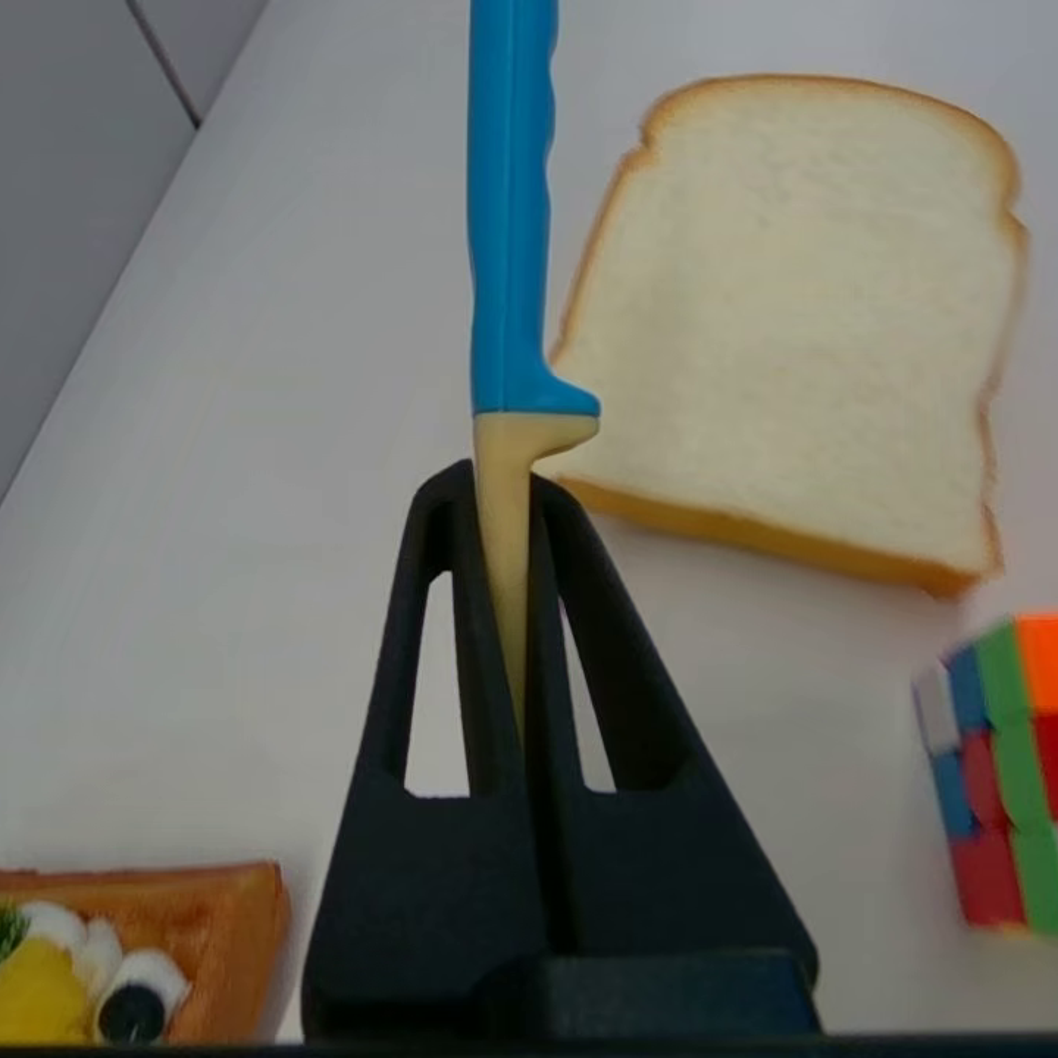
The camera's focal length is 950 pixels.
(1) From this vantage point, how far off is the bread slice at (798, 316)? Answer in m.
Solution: 0.232 meters
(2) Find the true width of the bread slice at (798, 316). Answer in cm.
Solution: 10.2 centimeters
